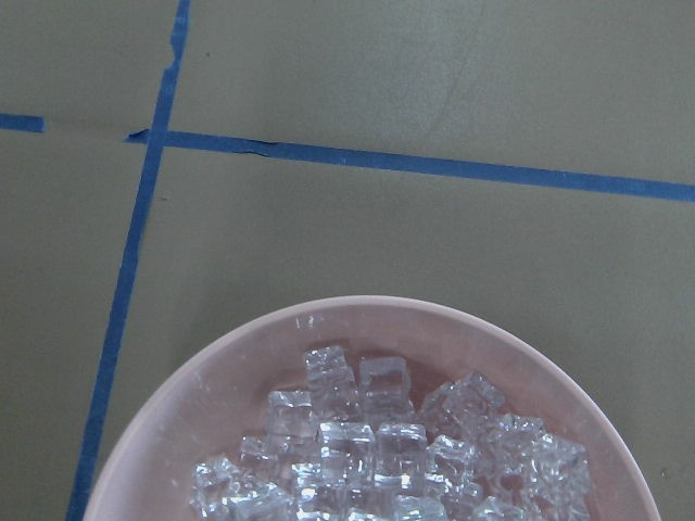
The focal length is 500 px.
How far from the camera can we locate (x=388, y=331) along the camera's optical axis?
21.0cm

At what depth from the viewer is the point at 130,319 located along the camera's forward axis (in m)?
0.287

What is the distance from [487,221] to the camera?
0.953 ft

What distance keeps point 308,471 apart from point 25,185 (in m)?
0.238

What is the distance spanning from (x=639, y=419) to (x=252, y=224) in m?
0.239

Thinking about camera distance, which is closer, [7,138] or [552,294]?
[552,294]

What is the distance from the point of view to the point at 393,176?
29.7cm

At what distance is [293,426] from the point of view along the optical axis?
0.783 feet

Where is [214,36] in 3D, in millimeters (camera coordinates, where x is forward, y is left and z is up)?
(317, 85, 141)

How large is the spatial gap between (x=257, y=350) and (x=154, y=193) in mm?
147

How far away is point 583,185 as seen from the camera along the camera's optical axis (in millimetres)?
293

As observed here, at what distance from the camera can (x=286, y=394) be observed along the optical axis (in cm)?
24.0

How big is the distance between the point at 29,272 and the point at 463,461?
26.1 cm

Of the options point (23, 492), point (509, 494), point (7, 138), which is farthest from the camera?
point (7, 138)

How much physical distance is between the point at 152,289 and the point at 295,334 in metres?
0.128

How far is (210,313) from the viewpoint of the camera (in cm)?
28.6

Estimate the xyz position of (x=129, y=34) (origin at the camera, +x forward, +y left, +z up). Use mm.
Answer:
(319, 139, 143)

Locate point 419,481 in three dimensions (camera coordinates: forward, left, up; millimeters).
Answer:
(227, -32, -101)

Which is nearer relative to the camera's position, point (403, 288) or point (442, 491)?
point (442, 491)

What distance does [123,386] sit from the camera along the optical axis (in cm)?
28.0

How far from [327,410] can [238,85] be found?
0.663 feet

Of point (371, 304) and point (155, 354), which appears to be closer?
point (371, 304)

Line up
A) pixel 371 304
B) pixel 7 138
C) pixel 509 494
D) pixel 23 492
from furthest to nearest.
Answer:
pixel 7 138 → pixel 23 492 → pixel 509 494 → pixel 371 304
